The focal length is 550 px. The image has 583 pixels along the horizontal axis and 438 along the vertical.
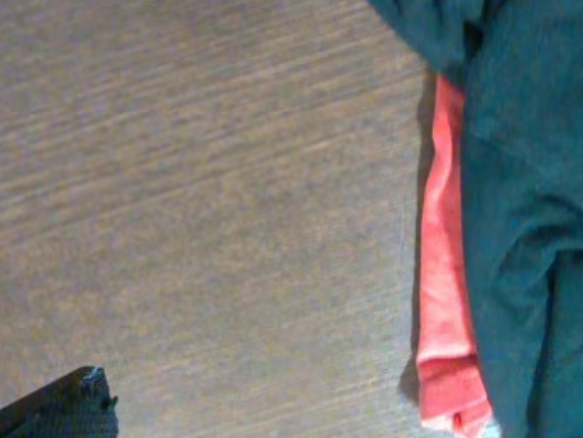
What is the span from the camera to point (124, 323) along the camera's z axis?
230 millimetres

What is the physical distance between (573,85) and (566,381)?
0.111m

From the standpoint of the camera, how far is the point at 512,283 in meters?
0.193

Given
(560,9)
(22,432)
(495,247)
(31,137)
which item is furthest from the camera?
(31,137)

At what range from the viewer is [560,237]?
185mm

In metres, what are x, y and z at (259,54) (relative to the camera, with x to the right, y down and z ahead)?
(-0.011, -0.060, 0.202)

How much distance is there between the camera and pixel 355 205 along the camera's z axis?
0.691ft

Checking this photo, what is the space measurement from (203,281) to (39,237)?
0.064 meters

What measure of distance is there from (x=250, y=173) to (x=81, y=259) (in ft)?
0.244

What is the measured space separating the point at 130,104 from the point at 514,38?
139mm

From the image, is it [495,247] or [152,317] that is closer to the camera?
[495,247]

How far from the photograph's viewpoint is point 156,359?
232mm

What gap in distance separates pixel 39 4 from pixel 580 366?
239mm

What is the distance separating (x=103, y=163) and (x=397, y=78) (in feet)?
0.377

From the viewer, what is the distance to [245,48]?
0.664 feet

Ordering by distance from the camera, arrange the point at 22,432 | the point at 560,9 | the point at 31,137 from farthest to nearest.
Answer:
the point at 31,137
the point at 560,9
the point at 22,432

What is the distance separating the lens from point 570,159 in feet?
0.583

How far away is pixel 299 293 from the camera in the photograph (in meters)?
0.220

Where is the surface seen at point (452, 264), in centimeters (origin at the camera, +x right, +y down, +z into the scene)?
(6.2, 1.8, 20.6)

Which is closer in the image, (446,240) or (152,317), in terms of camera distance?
(446,240)

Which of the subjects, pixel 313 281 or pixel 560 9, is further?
pixel 313 281

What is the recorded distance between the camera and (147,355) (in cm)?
23.2

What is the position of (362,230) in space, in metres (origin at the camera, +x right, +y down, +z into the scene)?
(0.028, 0.005, 0.212)
